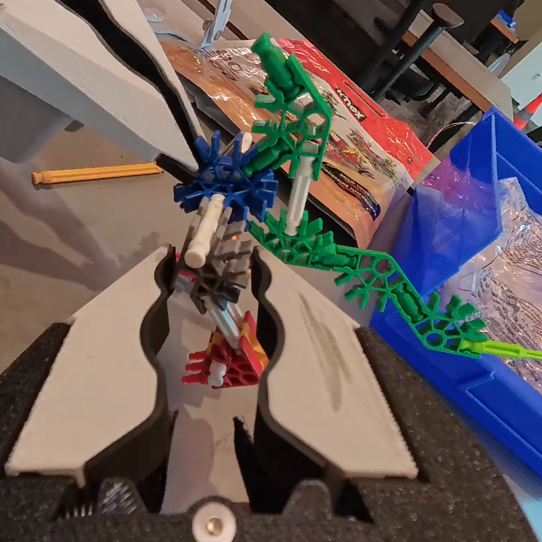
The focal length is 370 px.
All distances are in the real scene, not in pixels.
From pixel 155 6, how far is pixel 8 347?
1.202 ft

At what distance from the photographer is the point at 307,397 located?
0.076 m

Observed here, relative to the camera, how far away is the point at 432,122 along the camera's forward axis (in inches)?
154.60

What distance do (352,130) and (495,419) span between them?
325mm

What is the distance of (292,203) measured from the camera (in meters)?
0.133

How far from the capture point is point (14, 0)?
8.7 cm

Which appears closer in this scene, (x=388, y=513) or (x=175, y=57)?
(x=388, y=513)

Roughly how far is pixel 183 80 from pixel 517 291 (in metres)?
0.322

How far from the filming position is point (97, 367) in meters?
0.075

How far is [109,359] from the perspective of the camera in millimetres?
78

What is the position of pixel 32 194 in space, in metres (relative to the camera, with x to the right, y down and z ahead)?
(-0.126, -0.040, 0.180)

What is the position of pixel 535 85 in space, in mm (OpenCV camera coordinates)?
(3455, -2454, 5704)

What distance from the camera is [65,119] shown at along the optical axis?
4.34 inches

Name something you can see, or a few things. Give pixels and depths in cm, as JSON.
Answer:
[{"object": "yellow rod", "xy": [95, 174], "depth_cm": 20.6}]

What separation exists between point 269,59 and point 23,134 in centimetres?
8.3

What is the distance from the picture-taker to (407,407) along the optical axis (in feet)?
0.252
